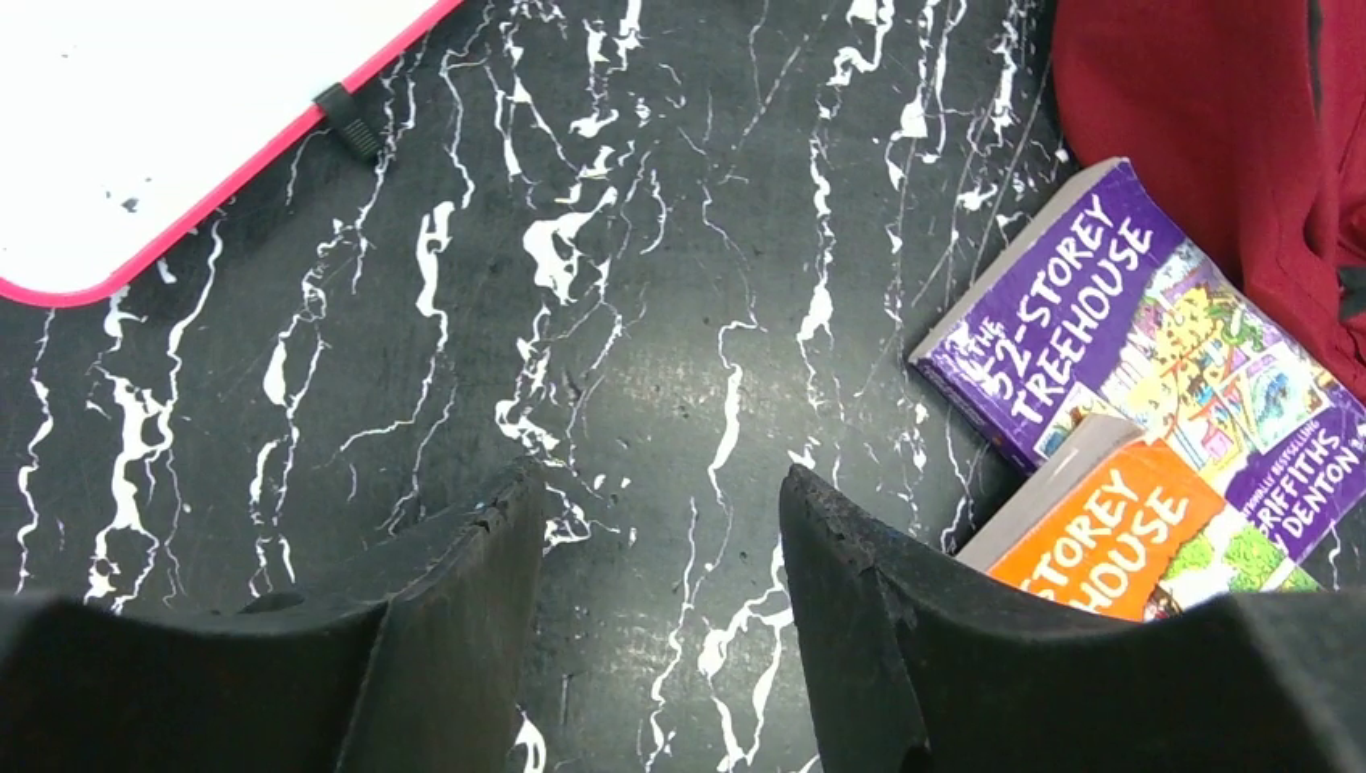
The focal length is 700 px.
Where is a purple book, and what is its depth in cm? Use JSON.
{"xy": [1102, 322], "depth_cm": 31.9}
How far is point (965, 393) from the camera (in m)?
0.313
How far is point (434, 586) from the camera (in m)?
0.081
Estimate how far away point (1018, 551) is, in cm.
28.8
